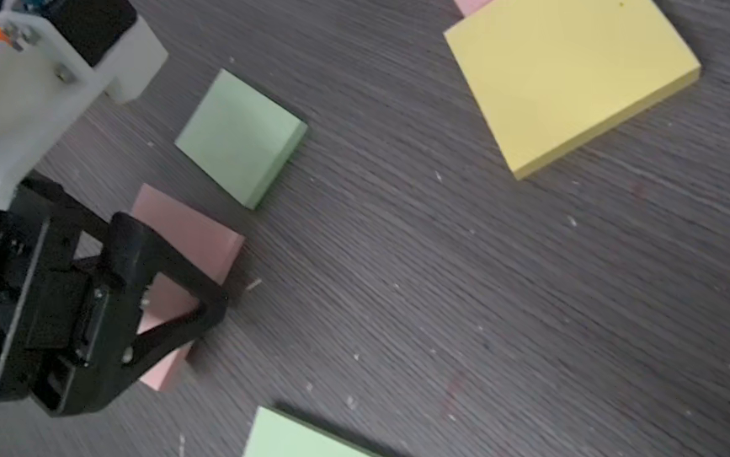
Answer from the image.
The surface at (626, 6) is at a depth of 223 millimetres.
From the viewpoint of this photo, the surface at (20, 373) is 199 millimetres away.
The surface at (537, 401) has a depth from the camera of 210 millimetres.
In this photo, of the surface at (719, 123) and the surface at (327, 63), the more distant one is the surface at (327, 63).
In this image, the depth of the surface at (35, 351) is roughly 199 millimetres.
The surface at (463, 354) sits 227 millimetres from the camera.
As the crow flies, the surface at (537, 401) to the surface at (35, 351) is 178 millimetres.
